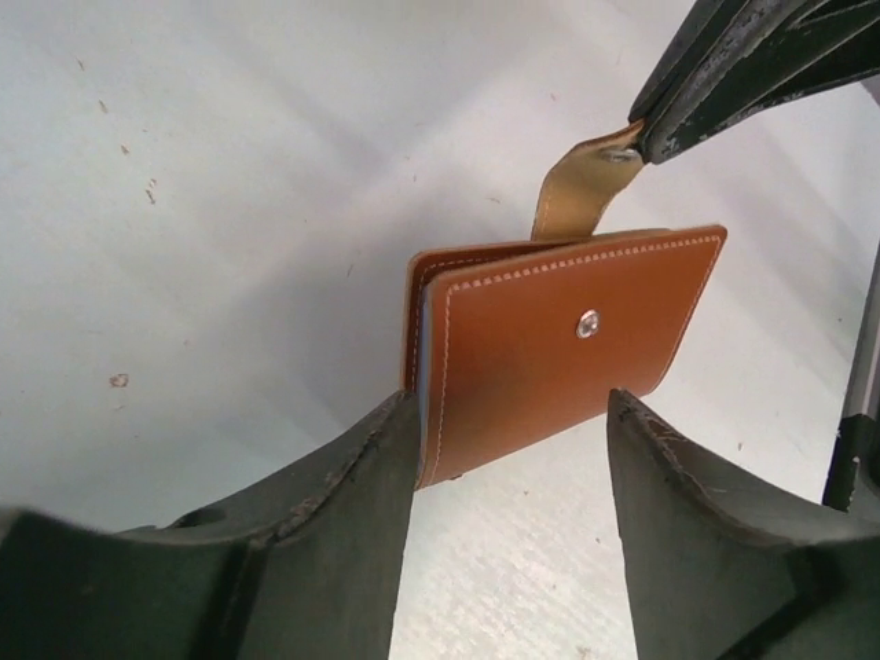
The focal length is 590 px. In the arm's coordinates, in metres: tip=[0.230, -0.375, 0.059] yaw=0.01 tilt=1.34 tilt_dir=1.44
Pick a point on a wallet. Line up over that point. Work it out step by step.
Wallet: at (550, 315)
Where the gripper would land: (478, 420)
Gap right in the picture ≈ 0.010 m
Gap up in the picture ≈ 0.025 m
Picture right, in the arm's axes = (cos(yaw), sin(yaw)) = (cos(0.01), sin(0.01)) = (1.000, 0.010)
Picture up, in the arm's axes = (-sin(yaw), cos(yaw)) = (-0.010, 1.000)
Move = gap right × picture right + gap up × picture up = 0.010 × (1.000, 0.010) + 0.025 × (-0.010, 1.000) = (0.010, 0.025) m
New position = tip + move = (0.230, -0.375) + (0.010, 0.025) = (0.240, -0.350) m
Distance to move = √(0.010² + 0.025²) = 0.027 m
Lined up before the move (within 0.02 m)? 0.027 ≥ 0.02, so no
